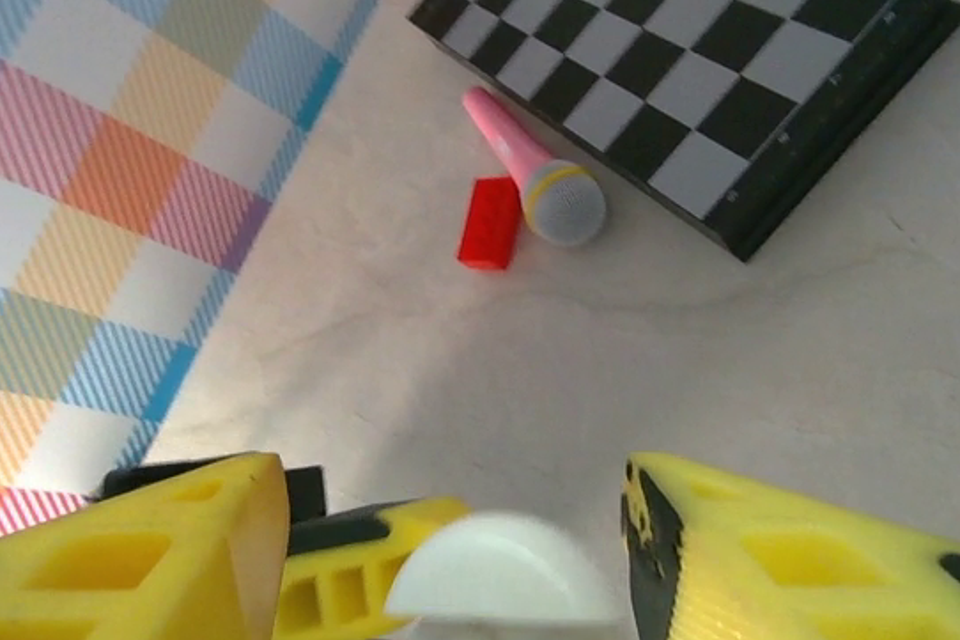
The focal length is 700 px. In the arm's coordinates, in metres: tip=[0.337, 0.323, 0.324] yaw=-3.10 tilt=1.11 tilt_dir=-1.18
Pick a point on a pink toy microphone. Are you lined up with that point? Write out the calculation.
Pink toy microphone: pixel (530, 171)
Spot straight below the gripper: (841, 593)
Error right in the image ≈ -0.112 m
Error up in the image ≈ 0.249 m
Image right, in the arm's axes = (cos(yaw), sin(yaw)) = (cos(-3.10), sin(-3.10)) = (-0.999, -0.042)
Image up, in the arm's axes = (-sin(yaw), cos(yaw)) = (0.042, -0.999)
Move = error right * image right + error up * image up = -0.112 * (-0.999, -0.042) + 0.249 * (0.042, -0.999) = (0.122, -0.244) m
Target = tip + move = (0.337, 0.323) + (0.122, -0.244) = (0.459, 0.079) m
Distance to move = sqrt(0.122^2 + (-0.244)^2) = 0.273 m
Lined up (within 0.02 m)? 0.273 >= 0.02, so no
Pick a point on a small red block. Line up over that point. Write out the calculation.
Small red block: pixel (489, 224)
Spot straight below the gripper: (841, 593)
Error right in the image ≈ -0.156 m
Error up in the image ≈ 0.234 m
Image right, in the arm's axes = (cos(yaw), sin(yaw)) = (cos(-3.10), sin(-3.10)) = (-0.999, -0.042)
Image up, in the arm's axes = (-sin(yaw), cos(yaw)) = (0.042, -0.999)
Move = error right * image right + error up * image up = -0.156 * (-0.999, -0.042) + 0.234 * (0.042, -0.999) = (0.166, -0.227) m
Target = tip + move = (0.337, 0.323) + (0.166, -0.227) = (0.503, 0.096) m
Distance to move = sqrt(0.166^2 + (-0.227)^2) = 0.281 m
Lined up already (within 0.02 m)? 0.281 >= 0.02, so no
